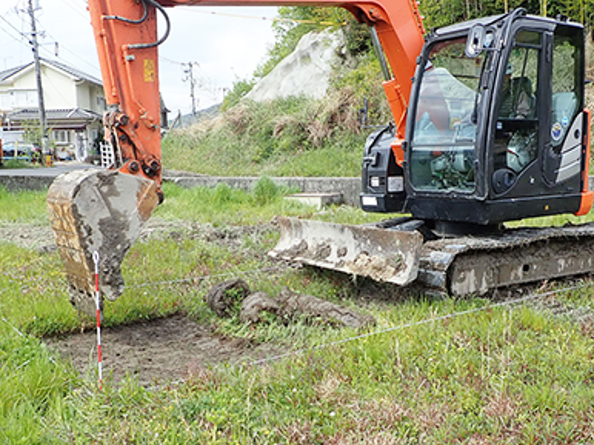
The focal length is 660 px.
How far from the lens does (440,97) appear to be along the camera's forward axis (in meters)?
6.27

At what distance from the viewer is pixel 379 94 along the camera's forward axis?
19279 millimetres

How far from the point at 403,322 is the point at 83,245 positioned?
236cm

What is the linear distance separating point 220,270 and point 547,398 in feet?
14.0

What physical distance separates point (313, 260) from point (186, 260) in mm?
1653

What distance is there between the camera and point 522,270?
6.06 metres

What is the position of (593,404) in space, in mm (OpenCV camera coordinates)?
(1485, 911, 3275)

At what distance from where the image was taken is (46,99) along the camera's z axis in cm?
5181

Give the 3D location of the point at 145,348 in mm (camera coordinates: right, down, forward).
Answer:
(-1111, 925, 4763)

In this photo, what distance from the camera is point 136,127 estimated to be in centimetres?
524

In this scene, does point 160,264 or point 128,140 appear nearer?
point 128,140

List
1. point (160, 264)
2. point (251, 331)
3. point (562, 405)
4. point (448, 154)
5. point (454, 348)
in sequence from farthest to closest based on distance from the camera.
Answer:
point (160, 264)
point (448, 154)
point (251, 331)
point (454, 348)
point (562, 405)

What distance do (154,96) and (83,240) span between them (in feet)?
4.92

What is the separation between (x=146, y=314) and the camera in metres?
5.55

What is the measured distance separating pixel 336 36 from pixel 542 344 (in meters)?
20.8

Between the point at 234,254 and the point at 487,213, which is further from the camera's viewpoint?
the point at 234,254

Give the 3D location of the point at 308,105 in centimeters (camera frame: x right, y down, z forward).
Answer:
(37, -378, 2165)

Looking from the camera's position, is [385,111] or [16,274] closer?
[16,274]

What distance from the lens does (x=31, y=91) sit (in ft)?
167

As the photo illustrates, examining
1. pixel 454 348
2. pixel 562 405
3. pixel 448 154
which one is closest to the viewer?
pixel 562 405

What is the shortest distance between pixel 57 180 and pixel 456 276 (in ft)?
10.7

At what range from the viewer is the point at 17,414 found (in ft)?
10.6

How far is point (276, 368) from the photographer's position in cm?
389
